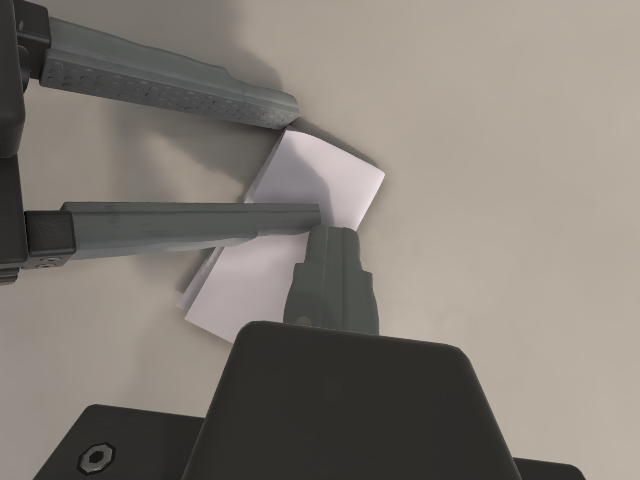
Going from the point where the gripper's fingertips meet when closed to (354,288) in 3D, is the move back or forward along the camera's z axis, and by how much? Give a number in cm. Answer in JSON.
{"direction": "back", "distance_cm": 5.0}

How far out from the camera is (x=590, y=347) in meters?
0.184

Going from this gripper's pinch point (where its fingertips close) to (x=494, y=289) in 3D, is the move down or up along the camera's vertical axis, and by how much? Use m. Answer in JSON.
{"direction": "down", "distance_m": 0.023}

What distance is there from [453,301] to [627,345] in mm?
89

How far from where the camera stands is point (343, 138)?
194 millimetres

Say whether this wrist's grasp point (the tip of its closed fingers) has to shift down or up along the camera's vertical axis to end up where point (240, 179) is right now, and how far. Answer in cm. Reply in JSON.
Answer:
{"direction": "up", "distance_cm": 3.2}

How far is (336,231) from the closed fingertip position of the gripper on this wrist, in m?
0.010

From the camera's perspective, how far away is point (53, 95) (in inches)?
7.62

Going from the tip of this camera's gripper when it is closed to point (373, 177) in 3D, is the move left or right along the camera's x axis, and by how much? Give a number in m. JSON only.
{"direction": "right", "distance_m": 0.021}

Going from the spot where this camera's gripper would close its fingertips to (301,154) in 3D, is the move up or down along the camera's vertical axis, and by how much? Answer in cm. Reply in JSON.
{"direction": "up", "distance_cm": 4.4}

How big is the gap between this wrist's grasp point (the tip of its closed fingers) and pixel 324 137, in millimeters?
60

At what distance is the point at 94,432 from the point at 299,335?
3.6 cm

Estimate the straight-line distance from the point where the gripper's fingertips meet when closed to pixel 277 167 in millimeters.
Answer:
50

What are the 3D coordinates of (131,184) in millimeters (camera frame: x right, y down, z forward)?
(-96, -28, 189)

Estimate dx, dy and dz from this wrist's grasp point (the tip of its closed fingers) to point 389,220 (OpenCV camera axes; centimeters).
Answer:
(3.0, -1.1, 2.1)

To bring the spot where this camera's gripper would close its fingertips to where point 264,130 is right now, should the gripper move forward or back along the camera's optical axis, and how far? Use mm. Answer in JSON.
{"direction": "forward", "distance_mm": 25}

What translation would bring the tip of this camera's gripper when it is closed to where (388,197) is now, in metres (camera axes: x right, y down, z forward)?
(0.029, -0.023, 0.022)

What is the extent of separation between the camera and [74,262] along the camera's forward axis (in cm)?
18.4

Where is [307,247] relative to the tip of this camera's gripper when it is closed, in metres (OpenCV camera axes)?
(-0.011, 0.002, -0.021)

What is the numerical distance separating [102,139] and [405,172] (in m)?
0.157
